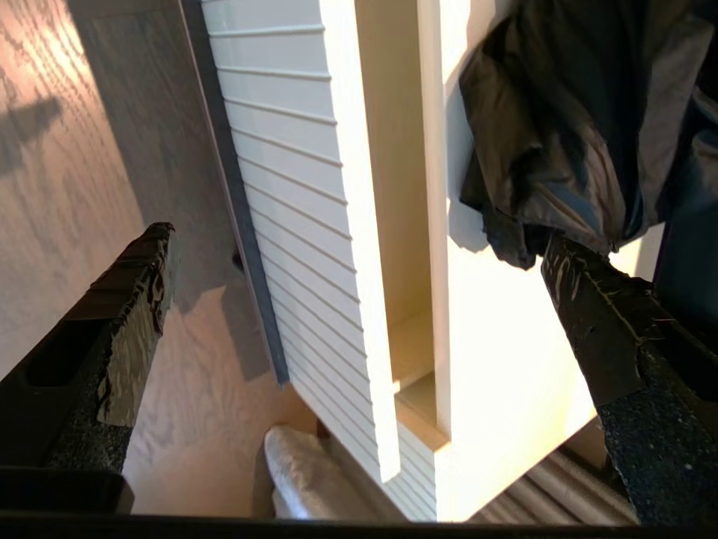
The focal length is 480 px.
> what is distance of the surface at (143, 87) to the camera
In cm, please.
Depth: 54.4 cm.
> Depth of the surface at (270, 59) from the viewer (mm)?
262 mm or so.
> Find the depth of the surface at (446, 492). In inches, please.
About 16.9 in from the camera.
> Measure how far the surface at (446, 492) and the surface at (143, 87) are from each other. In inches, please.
approx 21.1 in
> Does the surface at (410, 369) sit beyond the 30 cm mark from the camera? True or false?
true
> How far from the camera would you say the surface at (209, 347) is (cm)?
72.0 cm or so.
